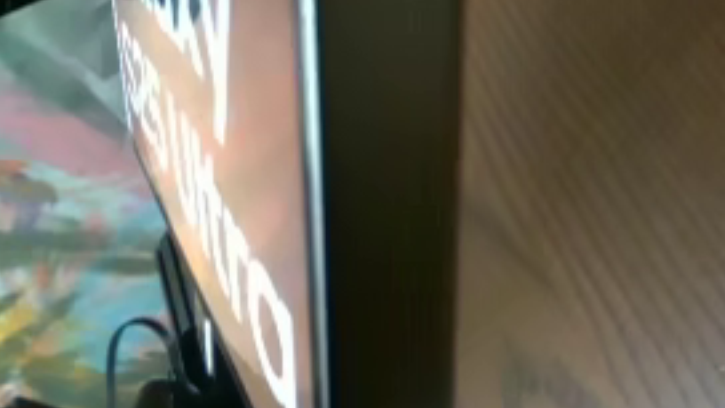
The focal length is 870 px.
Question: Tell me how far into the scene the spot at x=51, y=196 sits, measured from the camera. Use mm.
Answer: 1061

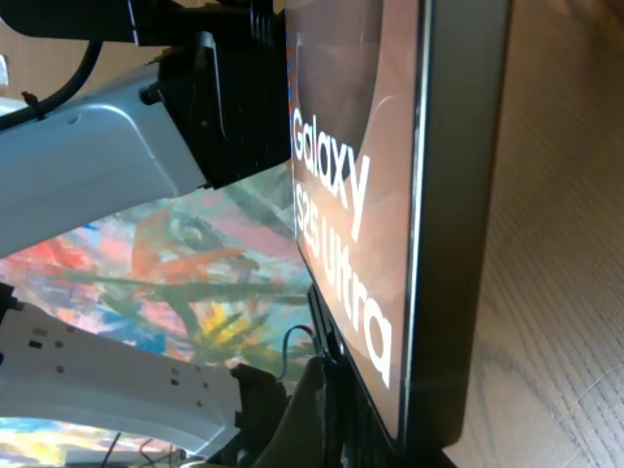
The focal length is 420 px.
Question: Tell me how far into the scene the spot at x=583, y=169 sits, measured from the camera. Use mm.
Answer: 261

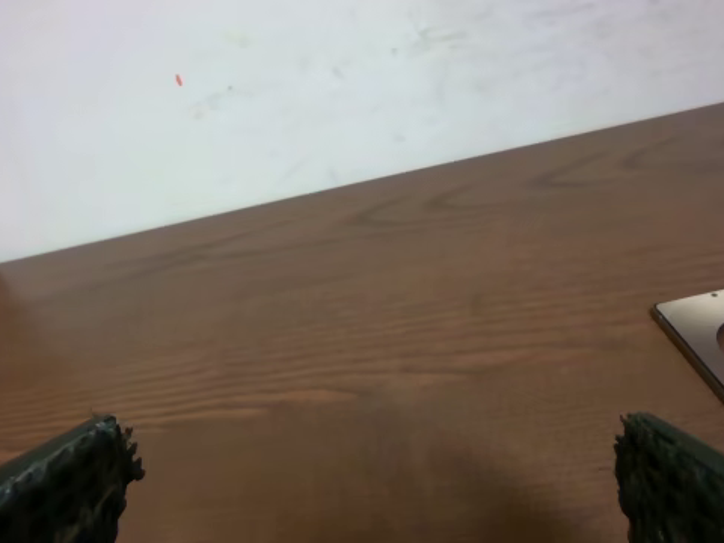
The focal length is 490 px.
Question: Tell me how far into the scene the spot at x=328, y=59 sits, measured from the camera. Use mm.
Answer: 537

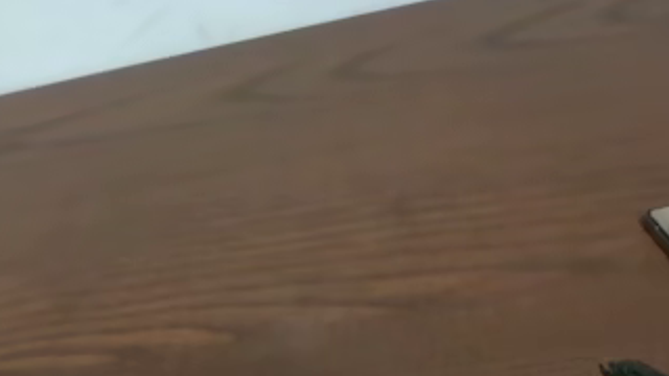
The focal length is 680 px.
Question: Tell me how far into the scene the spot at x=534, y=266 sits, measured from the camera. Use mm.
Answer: 337

